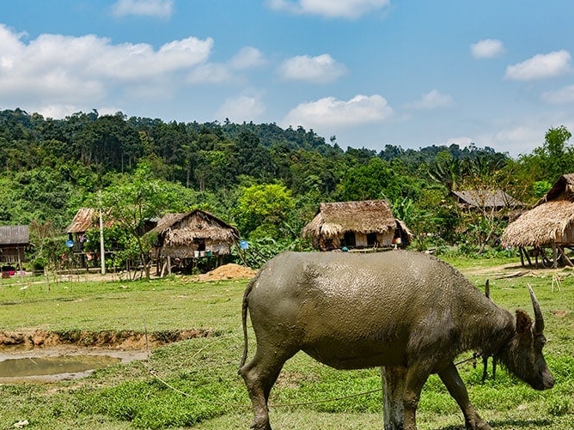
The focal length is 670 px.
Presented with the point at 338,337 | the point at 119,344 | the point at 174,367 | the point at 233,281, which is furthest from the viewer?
the point at 233,281

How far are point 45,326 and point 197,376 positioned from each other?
9546 mm

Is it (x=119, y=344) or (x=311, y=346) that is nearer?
(x=311, y=346)

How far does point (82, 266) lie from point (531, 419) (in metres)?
47.8

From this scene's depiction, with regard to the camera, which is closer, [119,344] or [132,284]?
[119,344]

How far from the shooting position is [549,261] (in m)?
31.3

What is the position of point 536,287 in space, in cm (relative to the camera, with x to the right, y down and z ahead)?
(851, 249, 2249)

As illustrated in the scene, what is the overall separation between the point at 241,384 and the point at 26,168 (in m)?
73.1

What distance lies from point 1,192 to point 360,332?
68.7 m

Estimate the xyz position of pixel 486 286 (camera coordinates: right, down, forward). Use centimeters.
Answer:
(230, 82, 761)

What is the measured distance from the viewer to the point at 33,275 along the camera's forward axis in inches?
1802

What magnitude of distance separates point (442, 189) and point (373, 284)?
60.2 metres

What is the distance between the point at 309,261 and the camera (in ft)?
22.2

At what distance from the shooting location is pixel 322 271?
6669 millimetres

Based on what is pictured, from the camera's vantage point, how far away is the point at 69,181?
73.3m

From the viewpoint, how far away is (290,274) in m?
6.65

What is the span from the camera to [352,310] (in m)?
6.49

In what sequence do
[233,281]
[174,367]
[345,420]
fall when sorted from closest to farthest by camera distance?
[345,420]
[174,367]
[233,281]

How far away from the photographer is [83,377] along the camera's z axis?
524 inches

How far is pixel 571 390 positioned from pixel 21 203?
65685 mm

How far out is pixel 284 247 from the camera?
4593cm

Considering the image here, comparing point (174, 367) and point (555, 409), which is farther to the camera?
point (174, 367)

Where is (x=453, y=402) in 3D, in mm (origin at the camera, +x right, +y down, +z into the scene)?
(2132, 2414, 8511)
